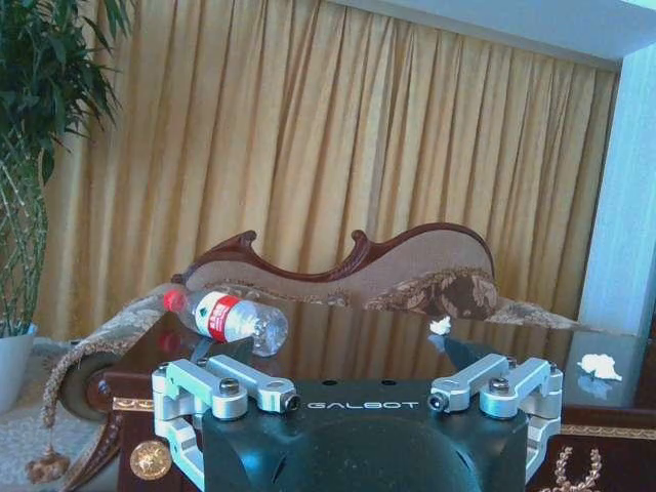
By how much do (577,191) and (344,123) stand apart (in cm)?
181.0

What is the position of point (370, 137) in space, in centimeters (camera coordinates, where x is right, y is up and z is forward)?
(26.6, 72.9, 259.9)

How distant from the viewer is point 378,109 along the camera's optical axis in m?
2.597

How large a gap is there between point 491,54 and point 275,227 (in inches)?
74.81

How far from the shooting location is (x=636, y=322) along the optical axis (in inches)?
85.01

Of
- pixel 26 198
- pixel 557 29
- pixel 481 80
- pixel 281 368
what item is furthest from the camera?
pixel 481 80

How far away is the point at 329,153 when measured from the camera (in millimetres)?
2607

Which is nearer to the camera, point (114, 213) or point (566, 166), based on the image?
point (114, 213)

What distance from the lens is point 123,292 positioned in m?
2.437

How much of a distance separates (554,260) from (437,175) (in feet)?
3.670

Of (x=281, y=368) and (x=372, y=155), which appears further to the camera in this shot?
(x=372, y=155)

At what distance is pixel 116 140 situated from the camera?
235.2 cm

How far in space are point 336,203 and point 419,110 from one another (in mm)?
839

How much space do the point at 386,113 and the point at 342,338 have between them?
88.76 inches

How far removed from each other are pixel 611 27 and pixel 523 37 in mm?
543

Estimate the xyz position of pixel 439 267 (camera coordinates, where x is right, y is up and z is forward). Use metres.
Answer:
(0.576, -0.085, 2.116)

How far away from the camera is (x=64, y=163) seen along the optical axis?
2.296 meters

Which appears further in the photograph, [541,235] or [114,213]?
[541,235]

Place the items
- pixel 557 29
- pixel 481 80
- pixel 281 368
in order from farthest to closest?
pixel 481 80, pixel 557 29, pixel 281 368

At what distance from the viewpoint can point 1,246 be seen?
5.528 ft

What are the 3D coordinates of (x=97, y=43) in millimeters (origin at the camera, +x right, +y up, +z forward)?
(-1298, 1164, 2246)

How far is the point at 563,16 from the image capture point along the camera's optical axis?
7.114ft

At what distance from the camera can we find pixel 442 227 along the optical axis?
216.6cm
